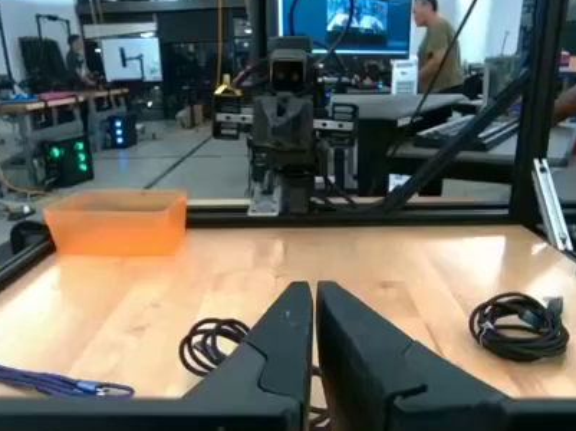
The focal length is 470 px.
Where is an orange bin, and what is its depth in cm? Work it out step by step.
Location: (109, 223)
Endpoints: (48, 222), (184, 222)
Apparent span = 184 − 48 = 136 px
True span ≈ 19.0 cm
Depth = focal length × true span ÷ apparent span = 470 × 19.0 ÷ 136 = 65.7 cm
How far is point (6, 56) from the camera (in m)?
4.706
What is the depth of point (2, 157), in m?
4.607
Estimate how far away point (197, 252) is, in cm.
66.5
